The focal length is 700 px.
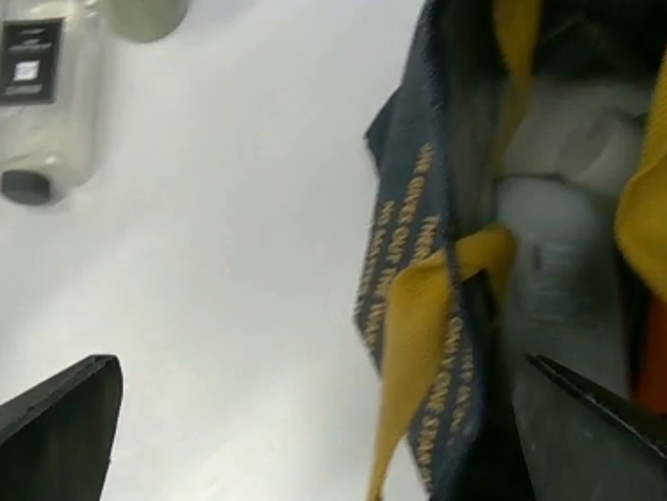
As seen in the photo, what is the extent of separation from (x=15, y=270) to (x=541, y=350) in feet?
1.240

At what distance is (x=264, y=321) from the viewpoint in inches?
19.35

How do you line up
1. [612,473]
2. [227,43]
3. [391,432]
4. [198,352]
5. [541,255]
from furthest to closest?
[227,43]
[198,352]
[541,255]
[391,432]
[612,473]

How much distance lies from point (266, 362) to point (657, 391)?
0.246 meters

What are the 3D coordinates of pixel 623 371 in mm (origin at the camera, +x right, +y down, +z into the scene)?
(168, 70, 402)

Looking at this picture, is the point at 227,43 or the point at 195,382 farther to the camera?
the point at 227,43

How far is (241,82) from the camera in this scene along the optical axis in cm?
55.7

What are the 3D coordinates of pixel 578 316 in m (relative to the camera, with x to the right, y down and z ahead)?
(0.146, 0.040, 0.417)

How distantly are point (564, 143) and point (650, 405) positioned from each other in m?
0.167

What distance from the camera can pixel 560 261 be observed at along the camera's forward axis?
43.2cm

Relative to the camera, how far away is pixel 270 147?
537 mm

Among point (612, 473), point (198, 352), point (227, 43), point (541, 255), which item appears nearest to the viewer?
point (612, 473)

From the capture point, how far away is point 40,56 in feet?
1.718

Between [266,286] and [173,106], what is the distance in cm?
16.8

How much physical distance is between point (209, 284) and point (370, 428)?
15.3 cm

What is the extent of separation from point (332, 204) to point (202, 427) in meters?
0.184

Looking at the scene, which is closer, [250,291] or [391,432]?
[391,432]

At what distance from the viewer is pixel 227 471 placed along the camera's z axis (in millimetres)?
459

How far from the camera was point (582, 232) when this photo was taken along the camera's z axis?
0.439 meters

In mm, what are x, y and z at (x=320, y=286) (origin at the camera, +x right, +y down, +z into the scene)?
(-10, 26, 498)

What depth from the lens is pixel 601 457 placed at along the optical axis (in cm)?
10.3

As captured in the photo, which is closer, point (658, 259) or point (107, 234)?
point (658, 259)

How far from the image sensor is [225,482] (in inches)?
17.96
